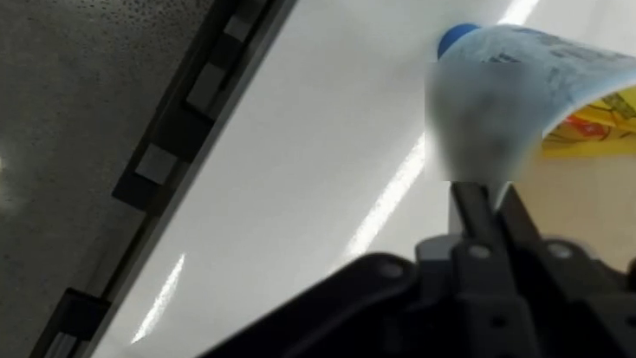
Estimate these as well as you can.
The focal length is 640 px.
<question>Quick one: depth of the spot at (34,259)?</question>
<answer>about 1342 mm</answer>
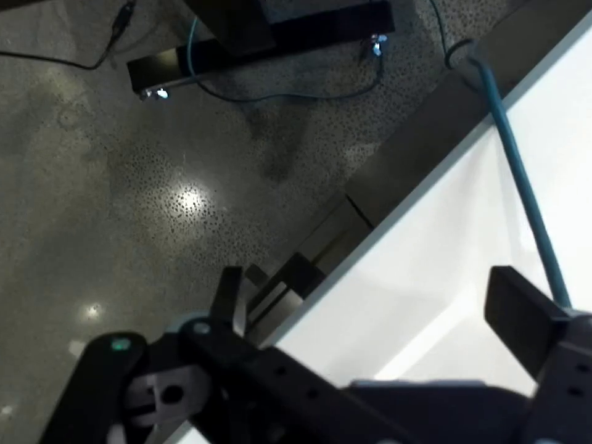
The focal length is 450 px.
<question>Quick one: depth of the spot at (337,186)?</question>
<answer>about 1172 mm</answer>
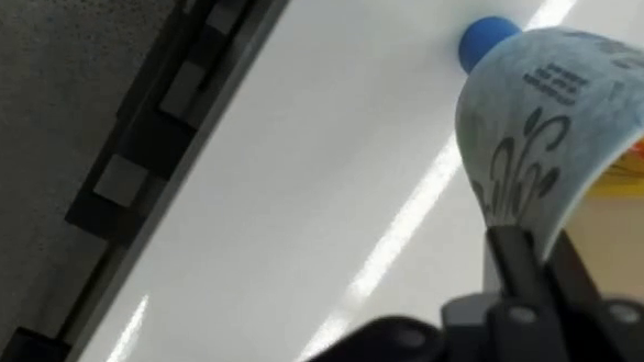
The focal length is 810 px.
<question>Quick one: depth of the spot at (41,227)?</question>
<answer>about 1312 mm</answer>
